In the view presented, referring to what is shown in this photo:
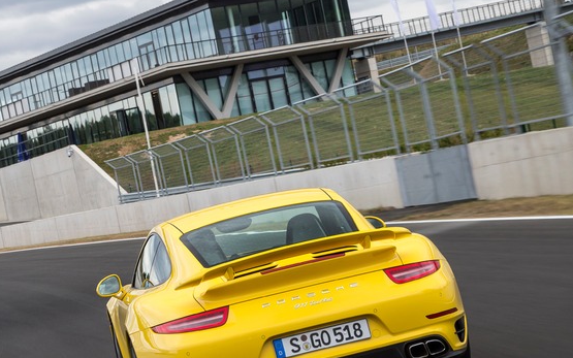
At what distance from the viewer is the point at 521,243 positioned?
12472 millimetres

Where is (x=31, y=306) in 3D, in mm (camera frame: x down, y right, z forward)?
(1914, -3801, 15480)

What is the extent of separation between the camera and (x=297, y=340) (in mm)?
5267

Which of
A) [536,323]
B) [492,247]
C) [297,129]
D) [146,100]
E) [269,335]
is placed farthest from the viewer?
[146,100]

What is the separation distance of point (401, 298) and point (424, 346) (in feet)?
0.97

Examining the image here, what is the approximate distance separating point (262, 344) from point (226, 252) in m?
1.04

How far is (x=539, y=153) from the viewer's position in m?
17.4

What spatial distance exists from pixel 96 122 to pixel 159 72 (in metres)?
8.04

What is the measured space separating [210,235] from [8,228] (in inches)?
1439

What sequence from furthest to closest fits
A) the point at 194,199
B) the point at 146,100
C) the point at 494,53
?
1. the point at 146,100
2. the point at 194,199
3. the point at 494,53

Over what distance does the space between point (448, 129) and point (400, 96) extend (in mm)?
1389

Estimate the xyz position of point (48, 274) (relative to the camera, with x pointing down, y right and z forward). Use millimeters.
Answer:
(1927, -4770, 20778)

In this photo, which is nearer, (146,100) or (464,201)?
(464,201)

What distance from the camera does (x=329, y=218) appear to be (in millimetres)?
6380

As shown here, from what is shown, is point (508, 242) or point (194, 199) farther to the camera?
point (194, 199)

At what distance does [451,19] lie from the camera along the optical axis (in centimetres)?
7468

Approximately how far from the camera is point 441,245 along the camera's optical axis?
1387 centimetres

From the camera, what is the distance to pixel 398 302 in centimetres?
539

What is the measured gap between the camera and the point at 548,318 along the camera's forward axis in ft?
25.7

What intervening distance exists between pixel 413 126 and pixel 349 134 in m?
2.85

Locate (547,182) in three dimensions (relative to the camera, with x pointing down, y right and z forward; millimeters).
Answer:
(44, 4202, 17293)

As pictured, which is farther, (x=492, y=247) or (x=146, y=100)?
(x=146, y=100)

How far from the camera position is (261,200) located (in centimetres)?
664
